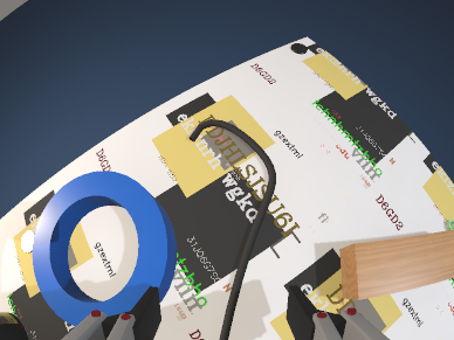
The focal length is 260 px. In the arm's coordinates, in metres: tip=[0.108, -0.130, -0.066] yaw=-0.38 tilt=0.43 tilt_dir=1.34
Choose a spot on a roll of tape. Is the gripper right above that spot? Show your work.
Roll of tape: at (62, 228)
Spot straight below the gripper: (226, 302)
Offset right in the image ≈ -0.127 m
Offset up in the image ≈ 0.047 m
Image right, in the arm's axes = (cos(yaw), sin(yaw)) = (cos(-0.38), sin(-0.38)) = (0.929, -0.371)
Image up, in the arm's axes = (-sin(yaw), cos(yaw)) = (0.371, 0.929)
Move = offset right * image right + offset up * image up = -0.127 * (0.929, -0.371) + 0.047 * (0.371, 0.929) = (-0.101, 0.091) m
Goal = tip + move = (0.108, -0.130) + (-0.101, 0.091) = (0.007, -0.039) m
Distance to move = sqrt((-0.101)^2 + 0.091^2) = 0.136 m
Lined up (within 0.02 m)? 0.136 >= 0.02, so no
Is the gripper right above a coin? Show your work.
Coin: at (27, 242)
Spot straight below the gripper: (226, 302)
Offset right in the image ≈ -0.180 m
Offset up in the image ≈ 0.036 m
Image right, in the arm's axes = (cos(yaw), sin(yaw)) = (cos(-0.38), sin(-0.38)) = (0.929, -0.371)
Image up, in the arm's axes = (-sin(yaw), cos(yaw)) = (0.371, 0.929)
Move = offset right * image right + offset up * image up = -0.180 * (0.929, -0.371) + 0.036 * (0.371, 0.929) = (-0.154, 0.100) m
Goal = tip + move = (0.108, -0.130) + (-0.154, 0.100) = (-0.046, -0.030) m
Distance to move = sqrt((-0.154)^2 + 0.100^2) = 0.184 m
Lined up (within 0.02 m)? 0.184 >= 0.02, so no
